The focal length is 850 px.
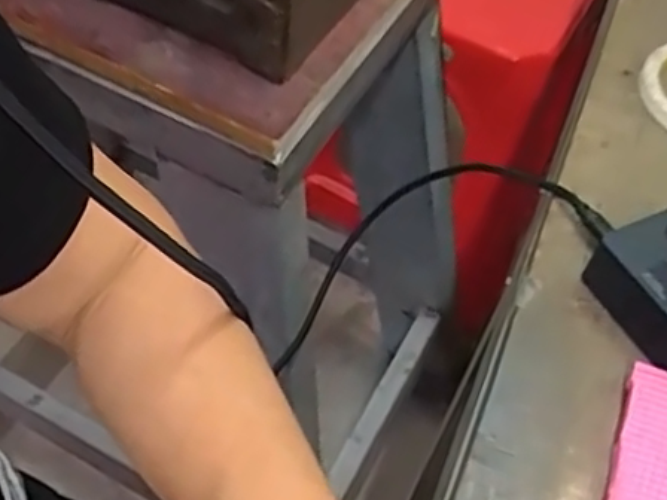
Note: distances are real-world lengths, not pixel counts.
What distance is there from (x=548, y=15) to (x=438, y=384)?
0.497 metres

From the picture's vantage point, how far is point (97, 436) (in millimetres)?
926

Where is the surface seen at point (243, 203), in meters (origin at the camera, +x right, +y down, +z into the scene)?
(-0.062, -0.032, 0.584)

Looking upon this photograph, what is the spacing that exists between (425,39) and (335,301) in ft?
1.771

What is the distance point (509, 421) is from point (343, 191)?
818 mm

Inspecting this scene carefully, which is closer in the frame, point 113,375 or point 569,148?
point 113,375

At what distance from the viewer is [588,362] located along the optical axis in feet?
1.340

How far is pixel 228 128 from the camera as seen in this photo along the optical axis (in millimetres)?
540

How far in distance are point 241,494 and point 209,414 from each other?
0.035 metres

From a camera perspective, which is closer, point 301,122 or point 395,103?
point 301,122

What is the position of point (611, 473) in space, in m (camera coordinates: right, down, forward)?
(0.118, 0.095, 0.370)

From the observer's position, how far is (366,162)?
852 millimetres

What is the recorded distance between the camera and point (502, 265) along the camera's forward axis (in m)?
0.972

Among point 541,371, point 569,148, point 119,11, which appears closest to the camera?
point 541,371

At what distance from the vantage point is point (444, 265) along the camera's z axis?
3.304 ft

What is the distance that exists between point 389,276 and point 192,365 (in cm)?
74.7

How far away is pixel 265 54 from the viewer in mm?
547

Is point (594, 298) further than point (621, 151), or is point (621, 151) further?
point (621, 151)

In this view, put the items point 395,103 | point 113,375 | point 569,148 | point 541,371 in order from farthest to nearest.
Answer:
point 395,103 > point 569,148 > point 541,371 > point 113,375

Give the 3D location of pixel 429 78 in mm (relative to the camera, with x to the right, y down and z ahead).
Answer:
(90, -161, 801)

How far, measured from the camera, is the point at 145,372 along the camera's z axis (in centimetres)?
33.6

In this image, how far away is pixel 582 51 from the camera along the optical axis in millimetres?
979

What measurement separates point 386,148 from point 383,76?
81 mm
